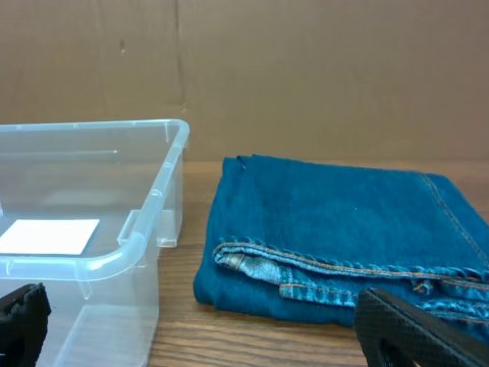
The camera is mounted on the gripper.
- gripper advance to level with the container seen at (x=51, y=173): 35 cm
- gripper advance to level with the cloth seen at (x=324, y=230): 22 cm
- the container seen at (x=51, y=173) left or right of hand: left
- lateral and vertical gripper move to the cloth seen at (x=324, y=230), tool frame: right: 13 cm / down: 12 cm
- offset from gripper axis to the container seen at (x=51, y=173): left: 21 cm / down: 11 cm
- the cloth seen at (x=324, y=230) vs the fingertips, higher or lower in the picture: higher
